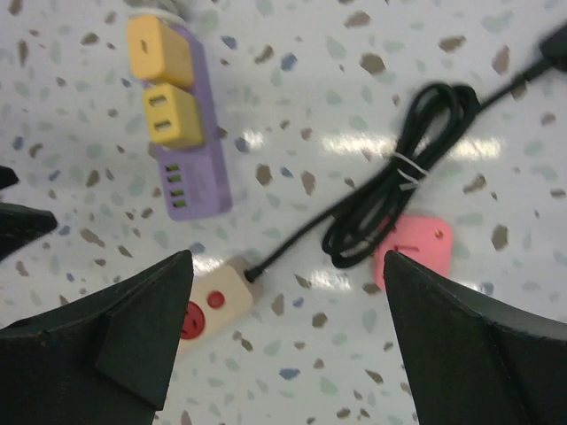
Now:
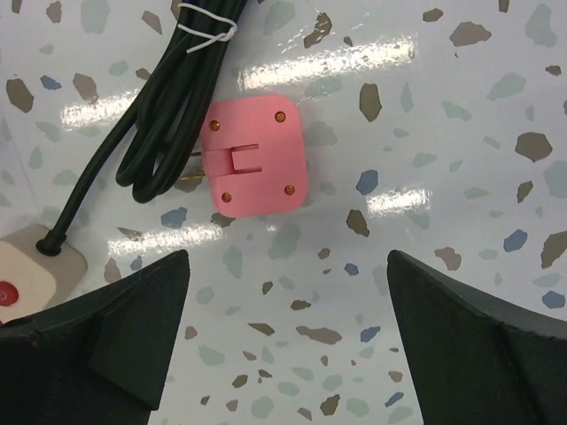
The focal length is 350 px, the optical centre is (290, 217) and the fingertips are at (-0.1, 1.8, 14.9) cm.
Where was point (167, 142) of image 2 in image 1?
[360, 230]
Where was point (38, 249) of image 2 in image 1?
[245, 275]
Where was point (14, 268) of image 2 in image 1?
[227, 285]
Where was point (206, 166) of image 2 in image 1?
[378, 253]
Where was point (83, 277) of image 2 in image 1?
[257, 302]
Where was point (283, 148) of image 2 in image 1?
[435, 255]
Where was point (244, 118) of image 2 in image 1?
[415, 229]
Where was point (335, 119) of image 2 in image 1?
[472, 243]
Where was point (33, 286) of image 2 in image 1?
[236, 300]
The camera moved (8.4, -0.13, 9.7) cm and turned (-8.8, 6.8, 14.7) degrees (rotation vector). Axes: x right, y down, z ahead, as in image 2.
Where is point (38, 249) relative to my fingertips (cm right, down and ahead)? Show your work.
Match in image 1: (245, 275)
Lens distortion: small
With the camera's turn undone = (245, 275) rotated by (8.8, -6.8, -14.7) degrees = (213, 237)
Parallax in x = 213 - 38 = 175 px
Pixels from centre = 213 - 290 = -77 px
Depth = (focal length × move right - pixels from centre × move ahead) / parallax = (350 × 8.4 - (-77) × 9.7) / 175 = (2940 - (-746.9)) / 175 = 3686.9 / 175 = 21.1 cm
Right of the camera ≈ -15.4 cm
Down from the camera ≈ 1.9 cm
Offset = (right, down, depth) - fingertips = (-15.4, 1.9, 21.1) - (-0.1, 1.8, 14.9) = (-15.3, 0.1, 6.2) cm
Between the fingers? no
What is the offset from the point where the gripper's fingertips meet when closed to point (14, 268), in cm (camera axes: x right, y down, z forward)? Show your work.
Match in image 1: (227, 285)
Lens distortion: small
With the camera's turn undone = (227, 285) rotated by (8.8, -6.8, -14.7) degrees = (198, 251)
Parallax in x = 198 - 14 = 184 px
Pixels from centre = 198 - 290 = -92 px
Depth = (focal length × move right - pixels from centre × move ahead) / parallax = (350 × 8.4 - (-92) × 9.7) / 184 = (2940 - (-892.4)) / 184 = 3832.4 / 184 = 20.8 cm
Right of the camera ≈ -16.7 cm
Down from the camera ≈ 3.1 cm
Offset = (right, down, depth) - fingertips = (-16.7, 3.1, 20.8) - (-0.1, 1.8, 14.9) = (-16.6, 1.3, 5.9) cm
Between the fingers? no
